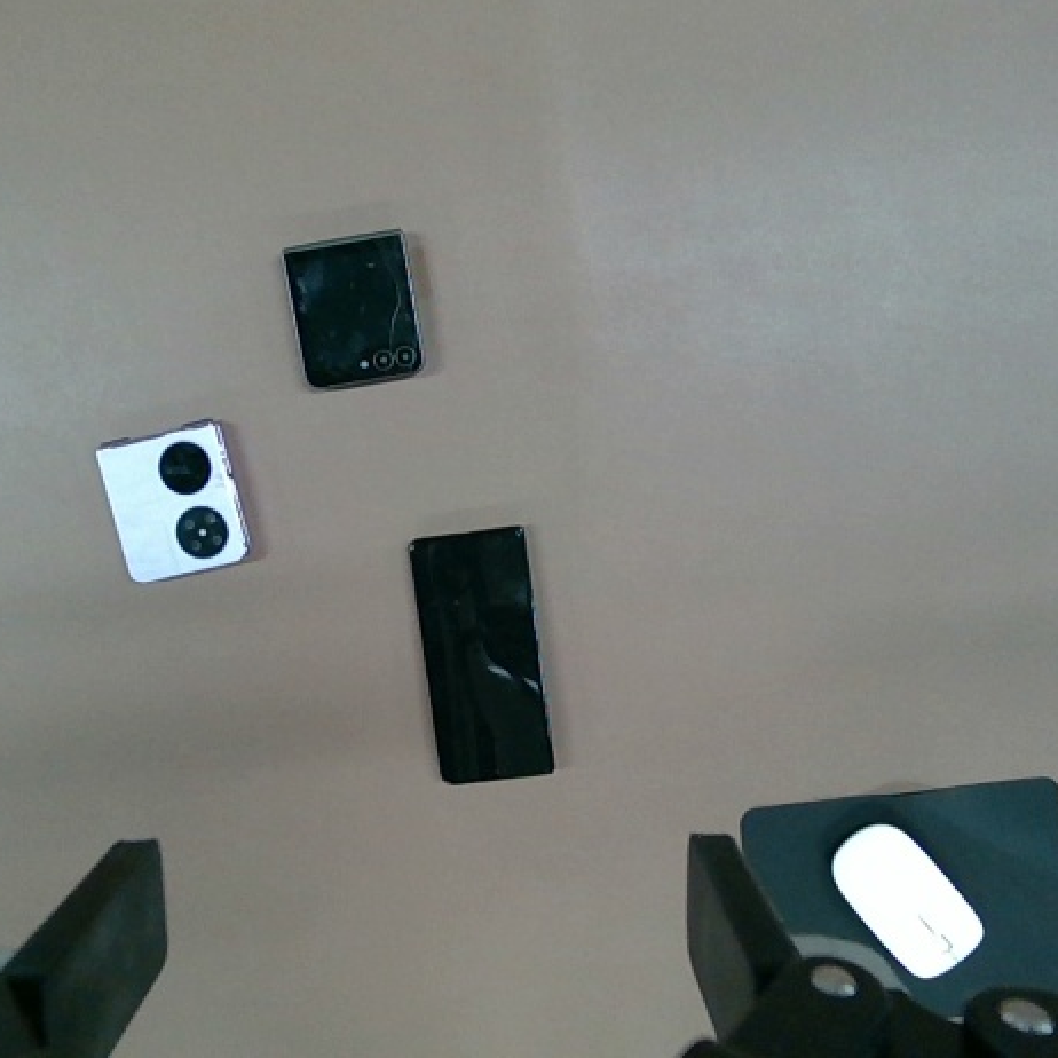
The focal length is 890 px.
If the robot picked up the black flip phone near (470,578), which horizontal direction would it need to carry it to reach the mouse? Answer: Right.
is a 0.11 m opening between the fingers wide enough for the mouse? Reply YES or NO. Answer: YES.
is the mouse down or up from the black flip phone in the frame Answer: Down.
Is the black flip phone over 0.2 m wide? Reply YES or NO. Answer: NO.
